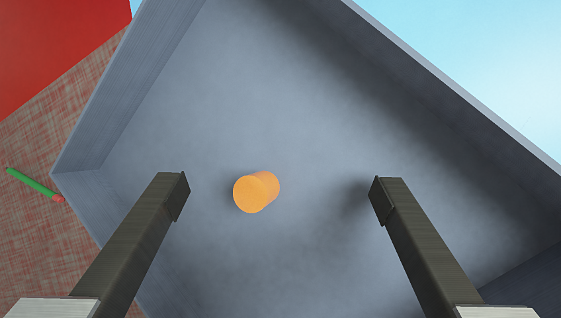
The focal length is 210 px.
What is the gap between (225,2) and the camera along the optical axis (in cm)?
15.3

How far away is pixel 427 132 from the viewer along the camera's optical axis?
11.9cm

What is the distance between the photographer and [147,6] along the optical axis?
0.133 meters

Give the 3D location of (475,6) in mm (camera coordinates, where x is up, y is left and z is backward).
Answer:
(82, -105, -112)

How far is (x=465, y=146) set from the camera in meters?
0.115

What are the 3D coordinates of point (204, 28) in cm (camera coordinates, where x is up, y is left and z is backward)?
(10.0, 5.8, -15.9)

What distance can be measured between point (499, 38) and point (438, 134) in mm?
56

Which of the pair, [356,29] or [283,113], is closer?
[356,29]

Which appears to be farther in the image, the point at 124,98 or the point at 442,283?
the point at 124,98

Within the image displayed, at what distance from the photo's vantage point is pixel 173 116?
17.4 cm

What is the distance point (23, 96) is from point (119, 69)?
237.5 centimetres

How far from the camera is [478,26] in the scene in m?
0.112

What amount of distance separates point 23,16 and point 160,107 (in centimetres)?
244.0

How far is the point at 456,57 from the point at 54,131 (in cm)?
37.1

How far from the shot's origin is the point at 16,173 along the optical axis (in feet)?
0.818

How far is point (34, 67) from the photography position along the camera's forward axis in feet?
4.972

